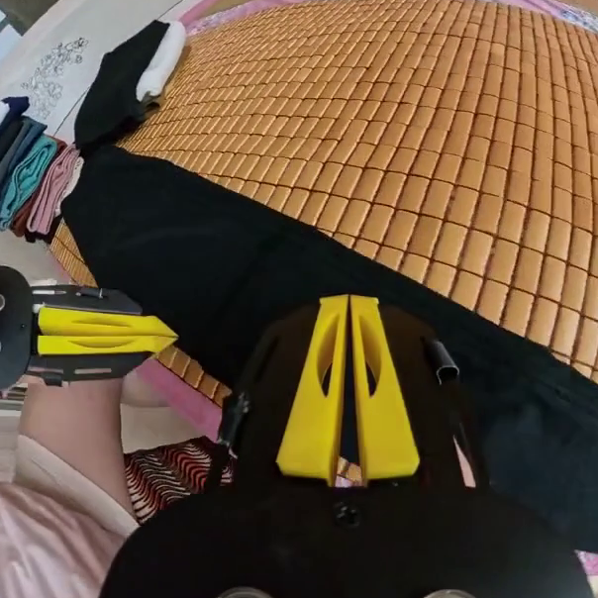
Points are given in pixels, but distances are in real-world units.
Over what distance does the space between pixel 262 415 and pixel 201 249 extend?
0.265m

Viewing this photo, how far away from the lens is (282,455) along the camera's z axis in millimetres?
61

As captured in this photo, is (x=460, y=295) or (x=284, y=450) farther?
(x=460, y=295)

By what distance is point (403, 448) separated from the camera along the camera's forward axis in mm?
58

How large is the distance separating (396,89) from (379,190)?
16.3 centimetres

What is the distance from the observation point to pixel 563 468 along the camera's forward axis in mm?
123

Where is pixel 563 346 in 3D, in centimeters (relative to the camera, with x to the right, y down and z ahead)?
(20.0, 3.8, 14.7)

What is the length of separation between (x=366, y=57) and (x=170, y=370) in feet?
1.590

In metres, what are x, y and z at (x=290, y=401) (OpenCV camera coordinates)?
(-0.003, 0.028, 0.074)

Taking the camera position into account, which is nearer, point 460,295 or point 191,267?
point 460,295

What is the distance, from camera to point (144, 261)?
337mm

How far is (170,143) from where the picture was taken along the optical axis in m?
0.416

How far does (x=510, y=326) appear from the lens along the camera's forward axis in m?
0.169

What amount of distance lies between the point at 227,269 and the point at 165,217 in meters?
0.141

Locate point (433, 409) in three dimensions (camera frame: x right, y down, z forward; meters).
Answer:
(0.035, 0.030, 0.065)

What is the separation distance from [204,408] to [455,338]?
25.1 cm

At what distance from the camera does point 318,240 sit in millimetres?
250

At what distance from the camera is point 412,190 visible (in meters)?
0.225

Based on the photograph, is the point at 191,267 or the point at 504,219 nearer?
the point at 504,219

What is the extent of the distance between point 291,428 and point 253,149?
0.345 meters

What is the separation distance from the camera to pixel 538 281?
165mm

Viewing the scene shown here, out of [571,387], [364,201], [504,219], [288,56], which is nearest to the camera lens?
[571,387]

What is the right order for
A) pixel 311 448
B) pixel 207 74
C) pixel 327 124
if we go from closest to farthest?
pixel 311 448 < pixel 327 124 < pixel 207 74
